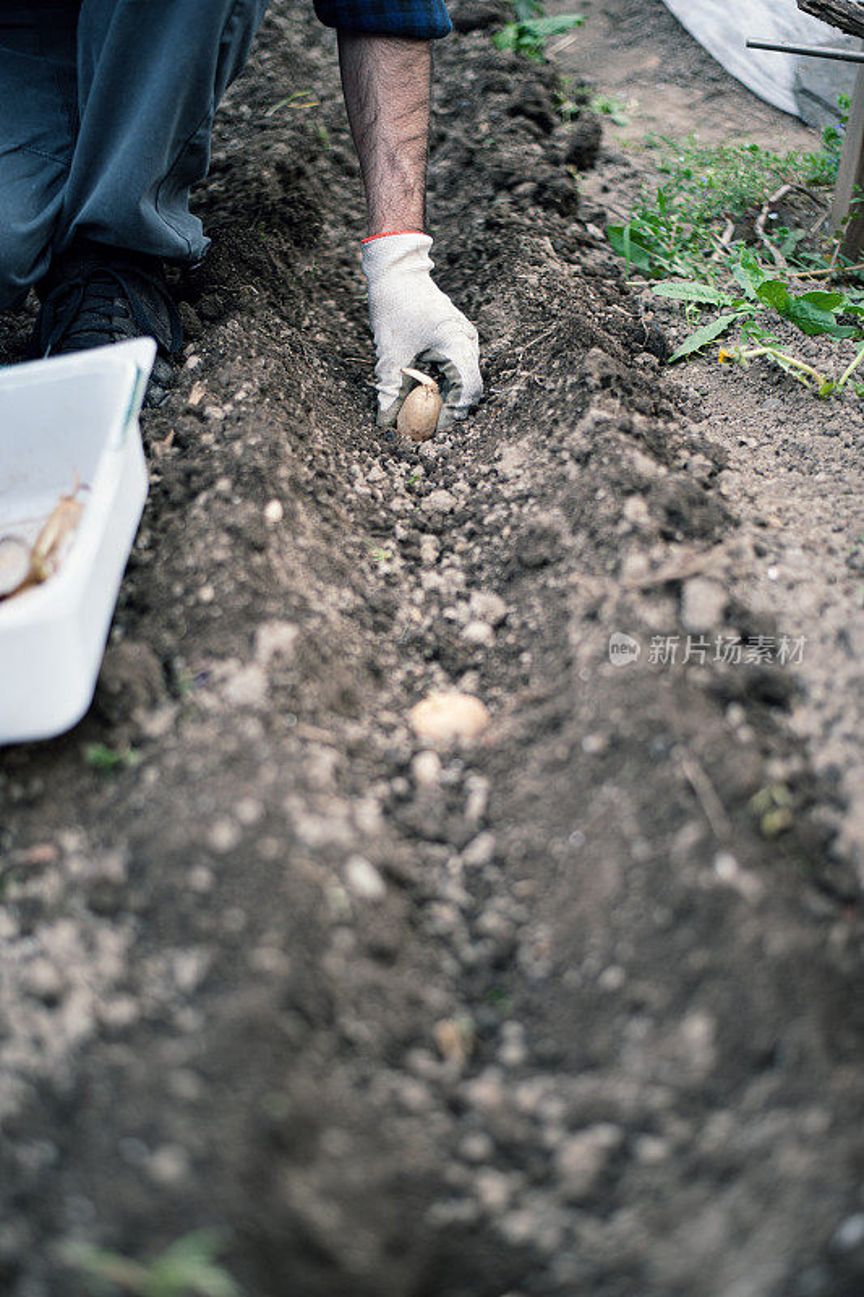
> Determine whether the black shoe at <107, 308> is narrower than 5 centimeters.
Nope.
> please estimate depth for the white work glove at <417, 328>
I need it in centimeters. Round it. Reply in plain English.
Looking through the camera, the white work glove at <417, 328> is about 105 centimeters away.
